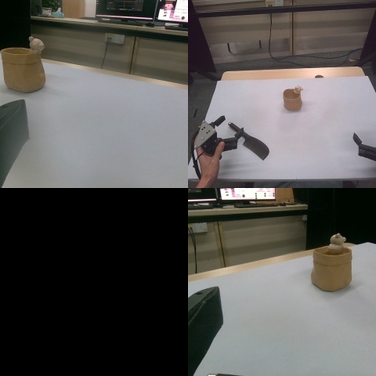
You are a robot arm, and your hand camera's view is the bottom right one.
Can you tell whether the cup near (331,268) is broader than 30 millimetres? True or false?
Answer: true
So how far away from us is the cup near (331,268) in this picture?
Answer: about 319 millimetres
